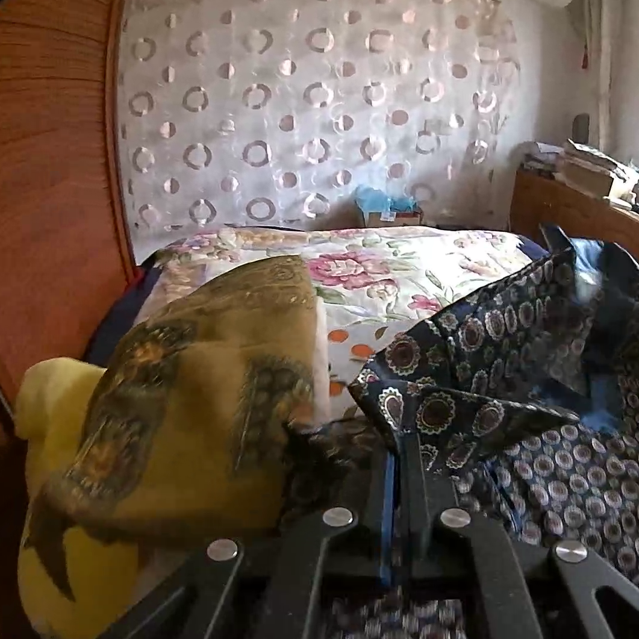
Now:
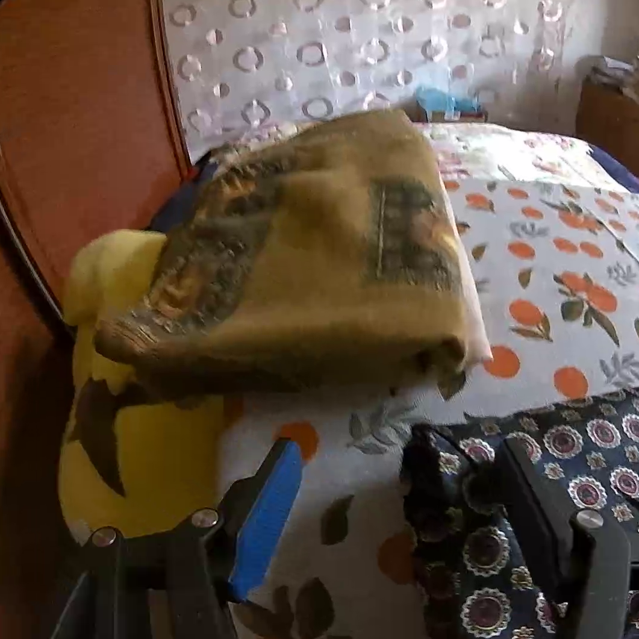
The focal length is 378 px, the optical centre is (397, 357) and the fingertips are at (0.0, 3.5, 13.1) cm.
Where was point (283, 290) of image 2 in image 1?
[170, 474]
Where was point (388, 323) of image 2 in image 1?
[240, 512]
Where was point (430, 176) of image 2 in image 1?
[304, 347]
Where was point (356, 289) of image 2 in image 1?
[222, 480]
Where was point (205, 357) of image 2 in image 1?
[115, 527]
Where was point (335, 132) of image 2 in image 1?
[233, 291]
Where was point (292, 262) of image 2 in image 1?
[178, 446]
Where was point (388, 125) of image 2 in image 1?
[279, 283]
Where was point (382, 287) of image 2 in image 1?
[239, 479]
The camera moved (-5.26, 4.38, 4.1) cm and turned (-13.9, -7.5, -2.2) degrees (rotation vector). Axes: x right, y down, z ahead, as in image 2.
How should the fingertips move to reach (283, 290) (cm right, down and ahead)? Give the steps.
In image 1: (170, 474)
Lens distortion: too large to triangulate
Depth by eye ≈ 15.9 cm
Right of the camera ≈ -5.0 cm
Down from the camera ≈ -3.0 cm
From the fingertips = (right, down, depth) − fingertips = (-5.0, -3.0, 15.9) − (0.0, 3.5, 13.1) = (-5.0, -6.5, 2.8) cm
Between the fingers? no
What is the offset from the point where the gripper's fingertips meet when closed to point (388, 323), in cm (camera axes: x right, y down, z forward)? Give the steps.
In image 1: (240, 512)
Lens distortion: too large to triangulate
Depth by eye ≈ 14.0 cm
Right of the camera = (x − centre x) × depth ÷ focal length = (388 − 397) × 14.0 ÷ 378 = -0.3 cm
Down from the camera = (y − centre y) × depth ÷ focal length = (323 − 357) × 14.0 ÷ 378 = -1.3 cm
From the fingertips = (right, down, depth) − fingertips = (-0.3, -1.3, 14.0) − (0.0, 3.5, 13.1) = (-0.3, -4.8, 0.9) cm
Between the fingers? no
